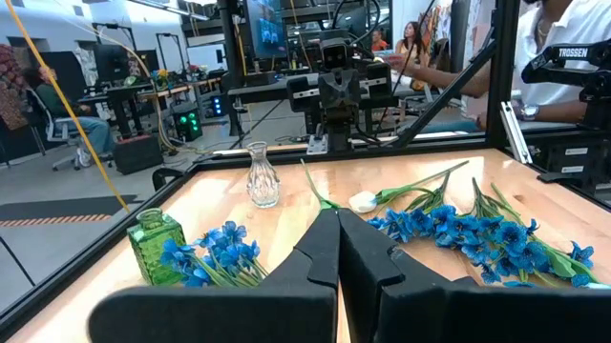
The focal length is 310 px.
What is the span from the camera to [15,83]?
14.339 feet

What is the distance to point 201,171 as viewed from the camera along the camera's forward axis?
80.8 cm

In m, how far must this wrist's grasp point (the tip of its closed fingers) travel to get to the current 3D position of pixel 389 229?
0.331

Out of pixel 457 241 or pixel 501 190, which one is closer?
pixel 457 241

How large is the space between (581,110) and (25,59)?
245.12 inches

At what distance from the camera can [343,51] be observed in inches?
22.09

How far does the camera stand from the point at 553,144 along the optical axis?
0.718m

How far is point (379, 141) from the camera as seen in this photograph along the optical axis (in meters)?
0.791

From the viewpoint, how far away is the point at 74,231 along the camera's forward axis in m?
2.389

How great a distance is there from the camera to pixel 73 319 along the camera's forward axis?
33.8 cm

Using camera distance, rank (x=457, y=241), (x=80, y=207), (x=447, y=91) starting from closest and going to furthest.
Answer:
(x=457, y=241) → (x=447, y=91) → (x=80, y=207)

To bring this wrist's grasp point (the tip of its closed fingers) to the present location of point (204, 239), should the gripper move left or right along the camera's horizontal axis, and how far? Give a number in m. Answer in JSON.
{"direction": "left", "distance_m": 0.130}

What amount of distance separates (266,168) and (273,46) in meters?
1.208

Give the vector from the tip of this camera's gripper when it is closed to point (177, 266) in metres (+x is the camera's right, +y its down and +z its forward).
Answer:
(-0.151, 0.080, 0.221)

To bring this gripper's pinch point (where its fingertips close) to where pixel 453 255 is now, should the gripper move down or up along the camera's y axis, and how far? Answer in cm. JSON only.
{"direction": "down", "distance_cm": 8.1}

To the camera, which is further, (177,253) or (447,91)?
(447,91)

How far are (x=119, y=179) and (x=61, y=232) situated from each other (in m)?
1.153

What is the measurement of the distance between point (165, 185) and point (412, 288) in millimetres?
714

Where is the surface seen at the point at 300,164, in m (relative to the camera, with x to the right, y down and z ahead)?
(-0.019, -0.026, 0.769)

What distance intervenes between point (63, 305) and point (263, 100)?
124.9cm

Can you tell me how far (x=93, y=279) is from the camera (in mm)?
404

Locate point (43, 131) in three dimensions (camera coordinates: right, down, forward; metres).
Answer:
(-4.045, -0.654, 4.673)

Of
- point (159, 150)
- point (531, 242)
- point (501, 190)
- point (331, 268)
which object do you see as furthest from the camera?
point (159, 150)

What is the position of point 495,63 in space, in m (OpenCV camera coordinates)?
(0.408, -0.244, 0.669)

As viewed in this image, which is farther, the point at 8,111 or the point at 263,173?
the point at 8,111

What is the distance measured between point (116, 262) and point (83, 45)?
5.286 m

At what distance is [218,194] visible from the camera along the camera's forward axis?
0.634 m
